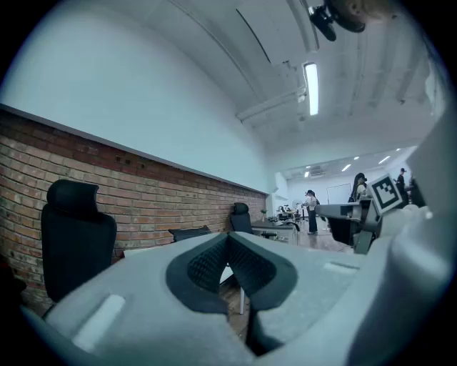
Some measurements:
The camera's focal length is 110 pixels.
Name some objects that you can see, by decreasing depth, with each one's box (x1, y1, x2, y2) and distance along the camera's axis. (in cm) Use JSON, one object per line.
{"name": "black office chair", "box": [231, 202, 277, 239], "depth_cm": 151.3}
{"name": "gray desk", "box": [251, 220, 298, 245], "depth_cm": 138.5}
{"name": "black office chair", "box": [168, 225, 211, 242], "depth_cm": 55.1}

